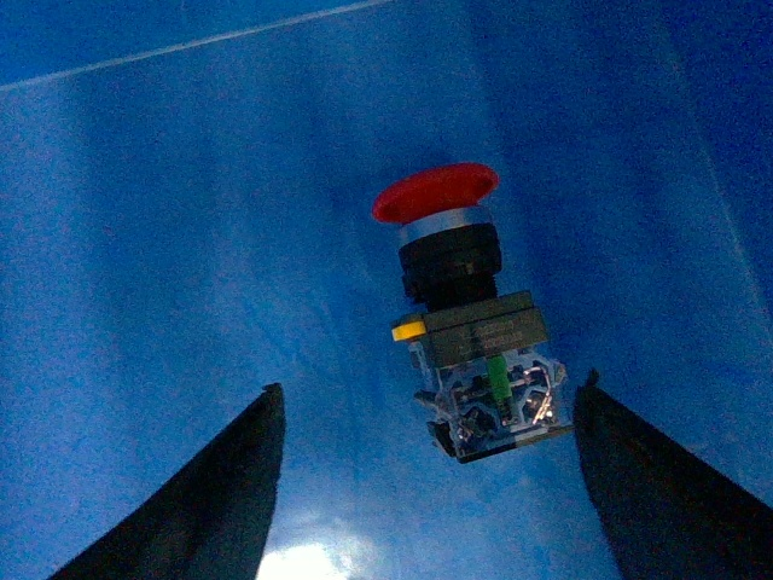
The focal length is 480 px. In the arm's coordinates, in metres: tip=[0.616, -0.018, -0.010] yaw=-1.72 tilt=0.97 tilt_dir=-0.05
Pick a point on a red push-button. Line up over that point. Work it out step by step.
Red push-button: at (449, 193)
Going straight down, the gripper lands at: (435, 442)
Error right in the picture ≈ 0.007 m
Error up in the picture ≈ 0.068 m
Picture right, in the arm's axes = (cos(yaw), sin(yaw)) = (cos(-1.72), sin(-1.72)) = (-0.149, -0.989)
Picture up, in the arm's axes = (-sin(yaw), cos(yaw)) = (0.989, -0.149)
Move = error right × picture right + error up × picture up = 0.007 × (-0.149, -0.989) + 0.068 × (0.989, -0.149) = (0.066, -0.017) m
Target = tip + move = (0.616, -0.018) + (0.066, -0.017) = (0.682, -0.035) m
Length of the move = √(0.066² + (-0.017)²) = 0.068 m
Lined up before the move (within 0.02 m)? 0.068 ≥ 0.02, so no
